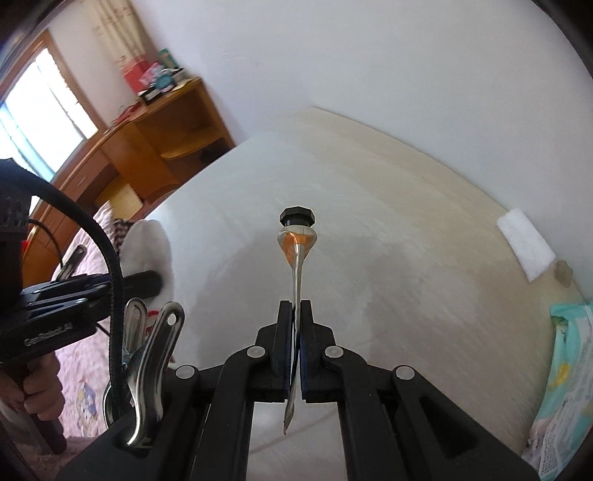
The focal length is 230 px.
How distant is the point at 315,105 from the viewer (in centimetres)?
36.6

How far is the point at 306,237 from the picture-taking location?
0.376ft

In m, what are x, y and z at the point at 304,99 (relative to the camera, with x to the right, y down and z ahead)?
(0.014, -0.291, 0.376)

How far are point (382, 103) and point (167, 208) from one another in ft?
1.22

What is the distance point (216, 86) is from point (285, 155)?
72.5cm

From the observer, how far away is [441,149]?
21.3 cm

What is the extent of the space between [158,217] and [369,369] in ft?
1.27

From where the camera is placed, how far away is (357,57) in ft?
0.68

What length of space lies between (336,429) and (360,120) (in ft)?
1.27

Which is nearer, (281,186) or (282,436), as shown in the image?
(282,436)

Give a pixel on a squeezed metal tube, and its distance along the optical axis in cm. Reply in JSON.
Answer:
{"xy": [297, 241], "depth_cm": 11.3}

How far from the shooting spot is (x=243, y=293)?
0.730ft

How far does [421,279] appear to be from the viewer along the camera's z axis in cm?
18.1

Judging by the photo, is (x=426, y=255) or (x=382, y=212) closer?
(x=426, y=255)

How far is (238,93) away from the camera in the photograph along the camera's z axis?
603 millimetres

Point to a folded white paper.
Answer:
[526,244]

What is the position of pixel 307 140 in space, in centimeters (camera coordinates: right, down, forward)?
(1.5, -16.8, 32.6)

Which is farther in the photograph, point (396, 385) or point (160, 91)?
point (160, 91)

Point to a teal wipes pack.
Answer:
(563, 369)

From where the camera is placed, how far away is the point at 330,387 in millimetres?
66
